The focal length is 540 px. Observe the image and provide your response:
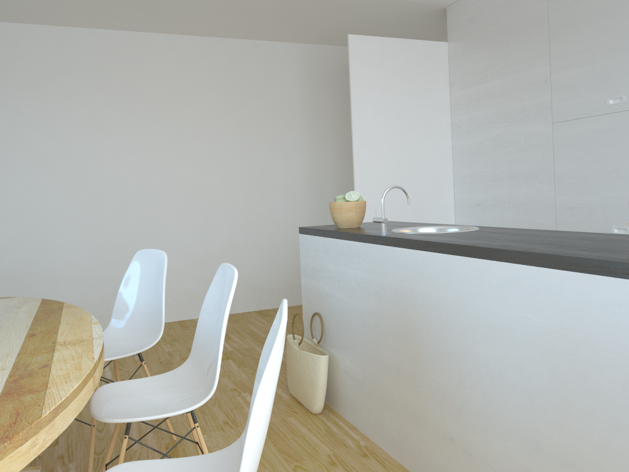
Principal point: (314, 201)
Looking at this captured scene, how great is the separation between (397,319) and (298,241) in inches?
134

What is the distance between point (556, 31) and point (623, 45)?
534 millimetres

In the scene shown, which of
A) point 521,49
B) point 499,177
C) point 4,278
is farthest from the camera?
point 4,278

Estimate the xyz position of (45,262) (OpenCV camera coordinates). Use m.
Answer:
(-2.32, 0.53, 4.70)

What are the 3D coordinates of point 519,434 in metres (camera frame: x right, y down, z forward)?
(0.61, 0.69, 1.62)

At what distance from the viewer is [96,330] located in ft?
5.84

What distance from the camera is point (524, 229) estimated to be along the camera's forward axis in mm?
2328

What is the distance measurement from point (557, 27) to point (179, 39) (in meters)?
3.30

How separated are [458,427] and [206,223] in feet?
12.2

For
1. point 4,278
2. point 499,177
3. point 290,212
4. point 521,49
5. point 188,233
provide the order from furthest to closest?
point 290,212, point 188,233, point 4,278, point 499,177, point 521,49

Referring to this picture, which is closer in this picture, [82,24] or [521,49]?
[521,49]

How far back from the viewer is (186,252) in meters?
5.17

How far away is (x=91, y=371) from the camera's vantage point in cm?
138

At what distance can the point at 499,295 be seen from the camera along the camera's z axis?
1.67 m

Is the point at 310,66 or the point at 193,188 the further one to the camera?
the point at 310,66

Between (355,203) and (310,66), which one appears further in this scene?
(310,66)

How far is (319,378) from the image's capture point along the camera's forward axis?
275 cm

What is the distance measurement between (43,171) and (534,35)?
13.4 ft

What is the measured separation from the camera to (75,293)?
188 inches

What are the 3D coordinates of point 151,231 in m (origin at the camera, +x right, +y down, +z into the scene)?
(-1.51, 0.28, 5.04)

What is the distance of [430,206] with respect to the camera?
4.63 meters

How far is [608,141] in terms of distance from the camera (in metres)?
3.32

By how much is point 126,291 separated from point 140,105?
2677 millimetres
